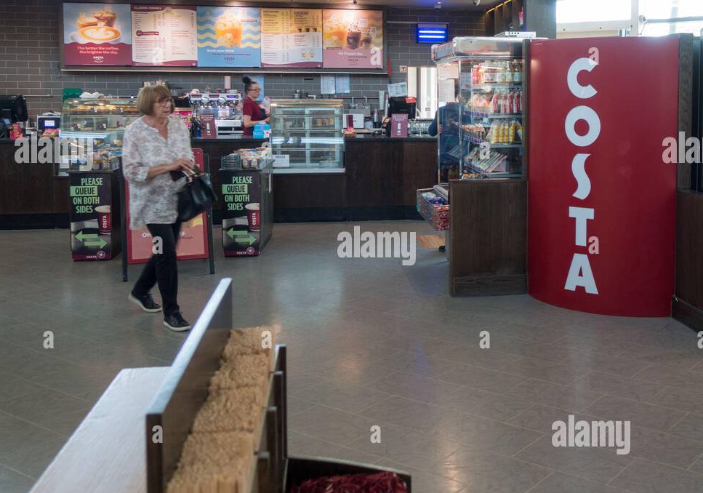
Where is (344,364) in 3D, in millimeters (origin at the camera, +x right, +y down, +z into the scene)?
(-45, 741, 5648)

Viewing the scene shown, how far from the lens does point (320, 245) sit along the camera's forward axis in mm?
10107

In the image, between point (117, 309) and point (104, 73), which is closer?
point (117, 309)

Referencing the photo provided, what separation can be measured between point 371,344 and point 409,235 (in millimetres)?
4547

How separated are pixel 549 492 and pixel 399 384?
1.63 meters

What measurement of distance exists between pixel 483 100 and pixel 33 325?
4.02 m

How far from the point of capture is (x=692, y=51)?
655cm

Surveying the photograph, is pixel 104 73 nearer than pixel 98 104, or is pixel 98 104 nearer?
pixel 98 104

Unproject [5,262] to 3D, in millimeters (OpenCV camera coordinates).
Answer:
(-3485, 167, 9210)

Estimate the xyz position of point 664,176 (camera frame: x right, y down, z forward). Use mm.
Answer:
(2288, -514, 6580)

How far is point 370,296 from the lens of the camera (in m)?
7.59

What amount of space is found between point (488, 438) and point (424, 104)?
456 inches

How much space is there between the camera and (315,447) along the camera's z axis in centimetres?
426

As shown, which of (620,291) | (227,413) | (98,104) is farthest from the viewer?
(98,104)

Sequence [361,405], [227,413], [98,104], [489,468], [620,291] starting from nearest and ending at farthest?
[227,413] → [489,468] → [361,405] → [620,291] → [98,104]

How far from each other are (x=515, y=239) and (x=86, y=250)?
14.4 ft

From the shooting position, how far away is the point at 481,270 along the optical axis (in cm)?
747

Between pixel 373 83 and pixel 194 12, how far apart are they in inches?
119

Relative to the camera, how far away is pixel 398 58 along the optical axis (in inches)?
587

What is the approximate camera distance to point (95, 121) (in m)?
11.1

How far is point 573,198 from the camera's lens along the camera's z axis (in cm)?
688

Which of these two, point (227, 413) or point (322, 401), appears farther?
point (322, 401)

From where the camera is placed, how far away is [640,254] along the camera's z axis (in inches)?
261
